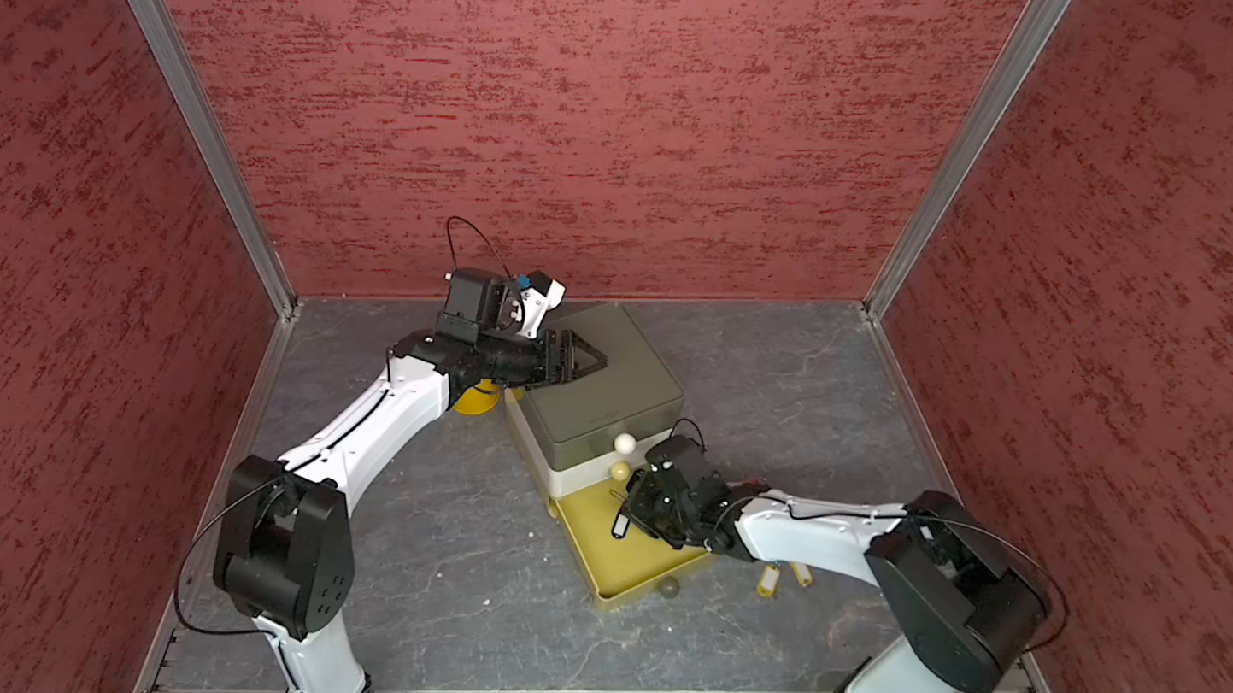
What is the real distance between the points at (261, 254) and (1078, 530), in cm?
132.9
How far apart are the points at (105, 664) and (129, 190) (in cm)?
60.9
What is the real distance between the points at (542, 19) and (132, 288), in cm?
66.1
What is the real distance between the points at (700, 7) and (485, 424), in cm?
69.7
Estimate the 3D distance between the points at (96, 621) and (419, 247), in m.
0.741
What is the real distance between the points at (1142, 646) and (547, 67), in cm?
103.9
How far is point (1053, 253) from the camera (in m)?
0.837
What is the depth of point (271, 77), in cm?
91.9
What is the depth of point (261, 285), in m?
1.197
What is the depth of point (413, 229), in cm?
113.8
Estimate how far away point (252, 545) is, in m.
0.482
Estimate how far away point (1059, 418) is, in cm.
83.1
